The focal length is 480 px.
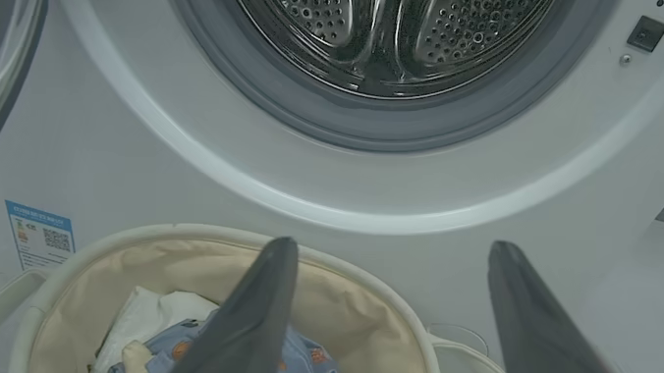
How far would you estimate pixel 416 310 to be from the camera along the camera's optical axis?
1.689ft

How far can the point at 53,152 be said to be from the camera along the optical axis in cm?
47.3

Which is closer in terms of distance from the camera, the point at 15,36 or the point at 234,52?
the point at 15,36

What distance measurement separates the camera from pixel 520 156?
0.408 meters

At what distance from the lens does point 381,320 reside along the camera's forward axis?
1.508 feet

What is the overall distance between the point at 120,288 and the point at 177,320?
0.187ft

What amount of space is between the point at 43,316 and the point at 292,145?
0.221 metres

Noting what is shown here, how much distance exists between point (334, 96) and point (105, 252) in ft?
0.744

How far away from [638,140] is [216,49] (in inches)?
13.46

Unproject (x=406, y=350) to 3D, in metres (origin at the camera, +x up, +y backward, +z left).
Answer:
(-0.146, -0.426, -0.064)

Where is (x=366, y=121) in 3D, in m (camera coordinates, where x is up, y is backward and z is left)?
(0.056, -0.425, -0.029)

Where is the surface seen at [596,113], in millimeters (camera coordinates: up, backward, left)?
(59, -370, -210)

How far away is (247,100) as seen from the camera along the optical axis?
427mm

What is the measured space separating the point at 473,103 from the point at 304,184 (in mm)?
171

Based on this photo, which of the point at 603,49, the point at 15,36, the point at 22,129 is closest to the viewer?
the point at 15,36

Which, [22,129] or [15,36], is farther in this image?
[22,129]

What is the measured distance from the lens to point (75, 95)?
433 mm

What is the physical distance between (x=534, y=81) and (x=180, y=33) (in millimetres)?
278

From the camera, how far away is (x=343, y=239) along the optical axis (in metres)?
0.472

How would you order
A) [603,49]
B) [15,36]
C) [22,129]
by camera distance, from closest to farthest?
[15,36]
[603,49]
[22,129]

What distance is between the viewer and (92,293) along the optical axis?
0.422 meters

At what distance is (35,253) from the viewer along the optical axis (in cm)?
56.0

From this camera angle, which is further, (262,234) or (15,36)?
(262,234)
